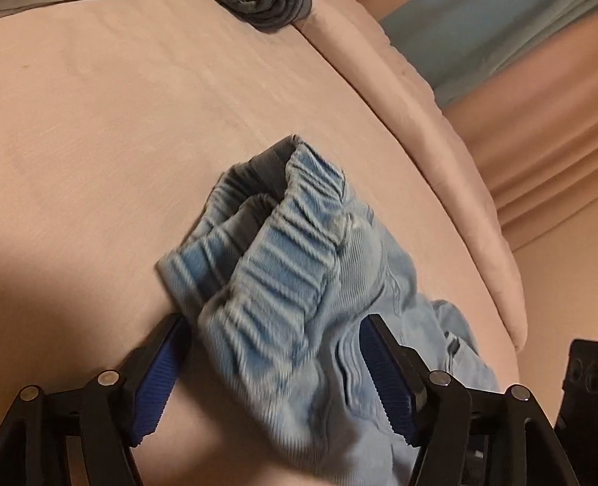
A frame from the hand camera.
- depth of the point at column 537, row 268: 1176 millimeters.
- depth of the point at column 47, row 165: 79 millimeters.
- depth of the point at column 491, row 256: 627 millimeters.
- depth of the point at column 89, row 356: 71 millimeters.
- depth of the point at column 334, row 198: 113 millimeters.
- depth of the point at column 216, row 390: 98 millimeters.
